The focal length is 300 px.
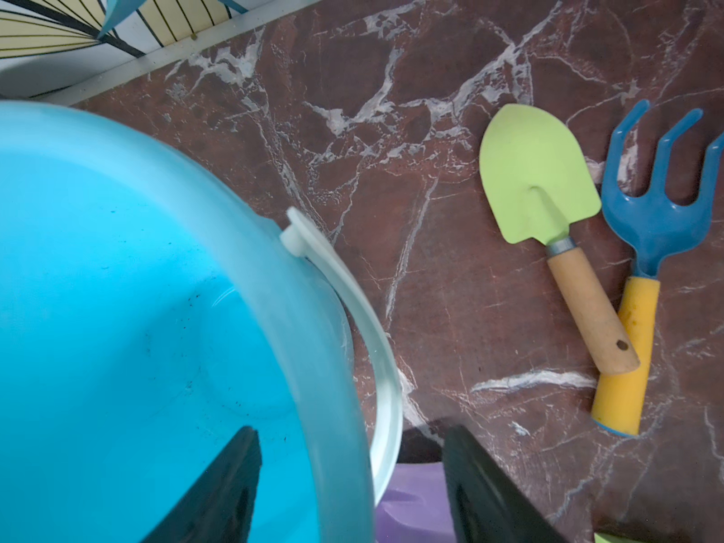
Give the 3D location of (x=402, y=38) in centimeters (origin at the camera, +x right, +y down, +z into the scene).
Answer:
(3.3, -17.9, 25.0)

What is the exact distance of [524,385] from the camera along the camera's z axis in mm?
245

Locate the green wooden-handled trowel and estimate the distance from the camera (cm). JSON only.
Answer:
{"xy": [540, 188], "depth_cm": 23.5}

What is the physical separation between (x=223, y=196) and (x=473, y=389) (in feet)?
0.778

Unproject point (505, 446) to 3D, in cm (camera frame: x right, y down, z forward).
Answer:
(11.2, 12.8, 24.7)

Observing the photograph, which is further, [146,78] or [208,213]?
[146,78]

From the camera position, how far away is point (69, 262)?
0.145 meters

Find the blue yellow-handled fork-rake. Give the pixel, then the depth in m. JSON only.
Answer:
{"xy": [657, 211], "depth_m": 0.228}

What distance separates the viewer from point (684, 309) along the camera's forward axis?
23.5cm

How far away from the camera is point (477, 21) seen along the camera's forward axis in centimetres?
24.5

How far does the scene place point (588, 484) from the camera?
9.50 inches

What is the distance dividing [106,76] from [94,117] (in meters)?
0.320

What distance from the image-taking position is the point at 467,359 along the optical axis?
24.8cm

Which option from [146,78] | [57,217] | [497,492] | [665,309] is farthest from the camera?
[146,78]

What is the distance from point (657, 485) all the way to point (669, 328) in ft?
0.357

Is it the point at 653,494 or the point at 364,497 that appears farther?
the point at 653,494

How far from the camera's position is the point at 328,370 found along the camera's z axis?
0.072 m

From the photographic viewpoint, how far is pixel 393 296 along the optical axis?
9.94 inches

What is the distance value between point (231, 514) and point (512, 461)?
0.793 ft
